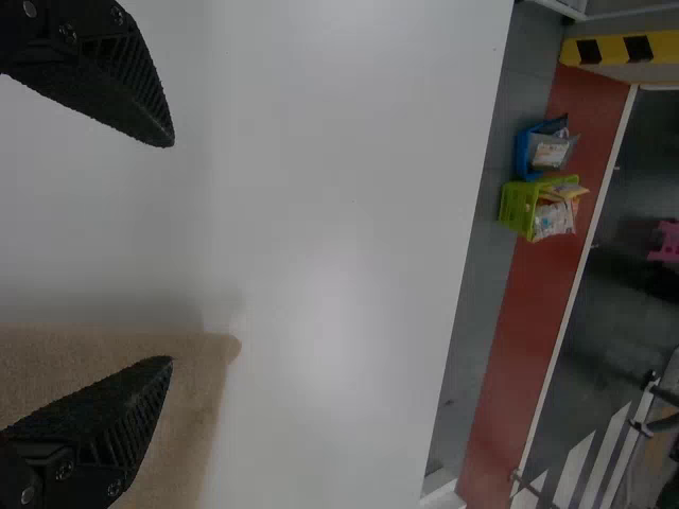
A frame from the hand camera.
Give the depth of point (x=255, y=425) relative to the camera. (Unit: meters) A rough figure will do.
I'd say 0.4 metres.

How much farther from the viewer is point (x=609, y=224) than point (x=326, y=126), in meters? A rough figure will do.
Around 2.5 metres deeper.

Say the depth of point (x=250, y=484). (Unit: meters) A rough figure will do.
About 0.4 metres from the camera.

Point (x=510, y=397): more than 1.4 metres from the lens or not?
yes

